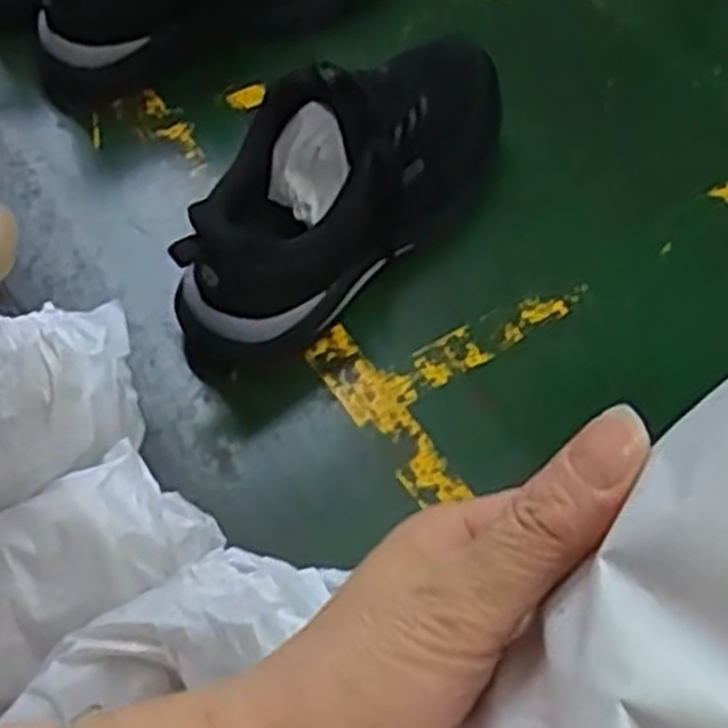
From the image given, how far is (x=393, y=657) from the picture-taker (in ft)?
0.696

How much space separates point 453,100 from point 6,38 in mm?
400

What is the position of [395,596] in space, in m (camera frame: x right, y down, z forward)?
(0.007, 0.055, 0.225)

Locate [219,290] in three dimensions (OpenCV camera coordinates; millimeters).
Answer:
(-92, -46, 614)

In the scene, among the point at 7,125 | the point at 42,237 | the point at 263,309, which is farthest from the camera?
the point at 7,125

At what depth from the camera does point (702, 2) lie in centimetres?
102.7

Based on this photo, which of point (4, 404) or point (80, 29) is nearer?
point (4, 404)

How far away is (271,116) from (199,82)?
0.246 meters

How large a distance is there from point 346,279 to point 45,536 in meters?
0.284

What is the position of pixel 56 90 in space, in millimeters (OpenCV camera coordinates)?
(-253, -224, 795)

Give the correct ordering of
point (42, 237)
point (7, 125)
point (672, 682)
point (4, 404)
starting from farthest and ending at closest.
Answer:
point (7, 125) > point (42, 237) > point (4, 404) > point (672, 682)

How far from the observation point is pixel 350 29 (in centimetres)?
84.1

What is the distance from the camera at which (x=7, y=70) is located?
0.830m

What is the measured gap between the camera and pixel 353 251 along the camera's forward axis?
0.651m

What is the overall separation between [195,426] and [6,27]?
0.425m

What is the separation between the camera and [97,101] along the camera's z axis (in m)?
0.801

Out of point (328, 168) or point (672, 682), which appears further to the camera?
point (328, 168)

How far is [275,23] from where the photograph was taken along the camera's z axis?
830 millimetres

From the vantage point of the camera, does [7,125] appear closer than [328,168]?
No

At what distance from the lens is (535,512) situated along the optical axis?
0.218 m

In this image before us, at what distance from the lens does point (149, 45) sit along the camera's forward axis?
786 millimetres

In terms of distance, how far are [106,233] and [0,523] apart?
0.317 metres
